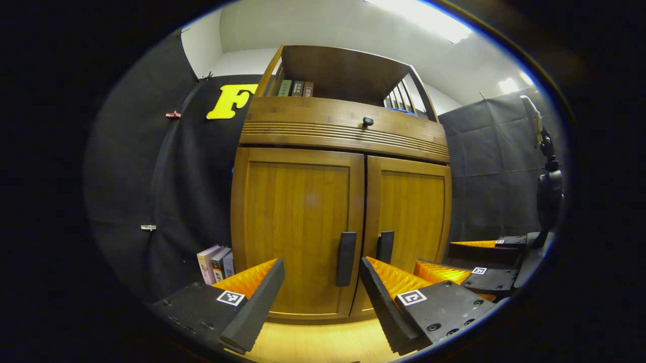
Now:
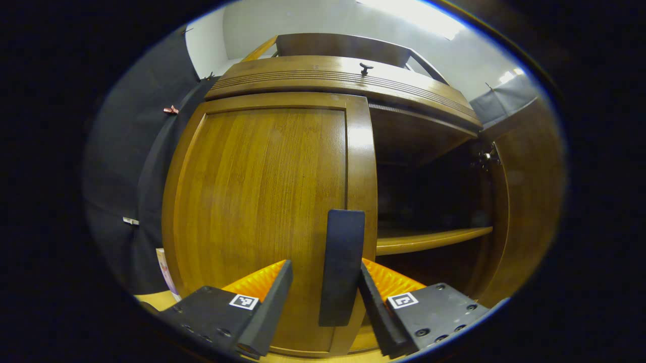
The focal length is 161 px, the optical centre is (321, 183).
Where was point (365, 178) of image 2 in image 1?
[357, 212]
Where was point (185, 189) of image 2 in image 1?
[248, 219]
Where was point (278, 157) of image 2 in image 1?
[311, 201]
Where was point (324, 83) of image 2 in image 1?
[335, 142]
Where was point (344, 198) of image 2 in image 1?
[346, 223]
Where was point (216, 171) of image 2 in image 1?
[272, 209]
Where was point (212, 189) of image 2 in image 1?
[271, 220]
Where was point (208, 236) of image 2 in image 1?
[271, 246]
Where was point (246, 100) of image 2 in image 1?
[281, 155]
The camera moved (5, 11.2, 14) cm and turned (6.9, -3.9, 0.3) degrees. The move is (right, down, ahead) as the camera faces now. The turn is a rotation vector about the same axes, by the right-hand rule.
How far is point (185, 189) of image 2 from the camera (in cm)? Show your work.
Same point in image 1: (248, 219)
Lens distortion: too large to triangulate
Depth by eye ≈ 15.7 cm
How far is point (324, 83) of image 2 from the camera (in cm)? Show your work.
Same point in image 1: (335, 142)
Lens distortion: too large to triangulate
Depth by eye ≈ 20.1 cm
